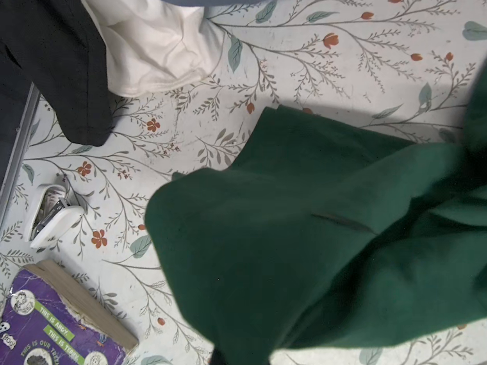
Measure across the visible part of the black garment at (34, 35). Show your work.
Actual size ≈ 7.3 cm
Edge pixels: (8, 55), (80, 1)
Size in pixels = √((80 - 8)² + (55 - 1)²) = 90 px
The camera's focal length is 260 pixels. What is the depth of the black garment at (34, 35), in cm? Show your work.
Distance from the camera = focal length · actual size / size in pixels = 260 · 7.3 / 90 = 21.1 cm
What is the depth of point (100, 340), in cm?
23.8
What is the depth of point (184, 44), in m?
0.287
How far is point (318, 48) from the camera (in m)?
0.266
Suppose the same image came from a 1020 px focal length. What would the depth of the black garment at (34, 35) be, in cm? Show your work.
Distance from the camera = focal length · actual size / size in pixels = 1020 · 7.3 / 90 = 82.7 cm
